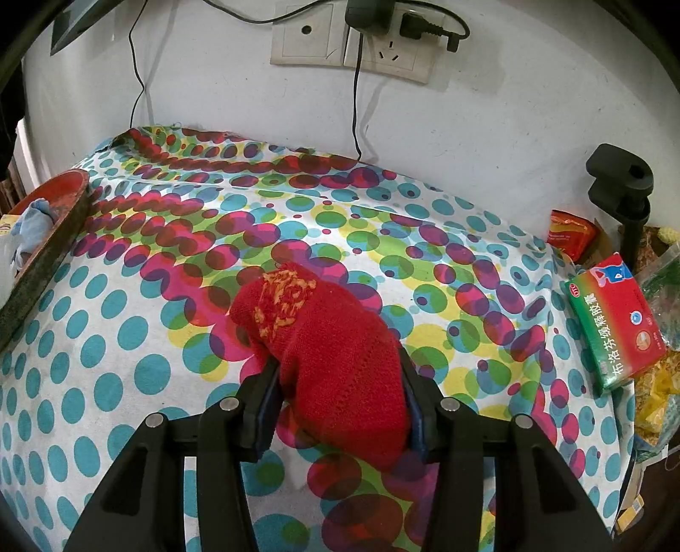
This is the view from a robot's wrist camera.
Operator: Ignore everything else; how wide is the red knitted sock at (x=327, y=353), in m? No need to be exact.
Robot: 0.05 m
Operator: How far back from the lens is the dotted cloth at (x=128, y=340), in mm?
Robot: 119 mm
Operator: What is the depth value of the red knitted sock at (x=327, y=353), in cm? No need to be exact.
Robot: 9 cm
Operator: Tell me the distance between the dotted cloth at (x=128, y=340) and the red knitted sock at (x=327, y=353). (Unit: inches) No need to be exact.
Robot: 5 in
